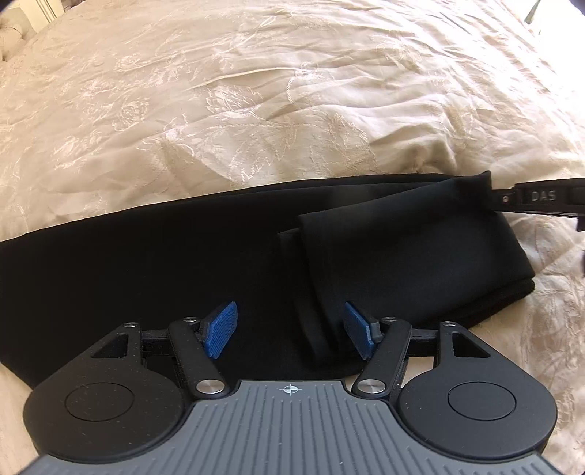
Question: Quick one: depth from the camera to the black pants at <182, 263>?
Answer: Somewhere near 171 millimeters.

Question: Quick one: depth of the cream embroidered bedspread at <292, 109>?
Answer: Somewhere near 219 millimeters.

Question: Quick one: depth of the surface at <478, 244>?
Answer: Somewhere near 168 millimeters.

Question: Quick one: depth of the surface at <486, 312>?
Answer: Somewhere near 158 millimeters.

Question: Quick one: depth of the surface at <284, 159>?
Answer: Somewhere near 202 millimeters.

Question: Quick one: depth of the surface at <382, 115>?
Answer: Somewhere near 216 millimeters.

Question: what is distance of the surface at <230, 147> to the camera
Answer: Around 207 millimeters.

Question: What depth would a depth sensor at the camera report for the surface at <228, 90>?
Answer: Approximately 232 millimeters.

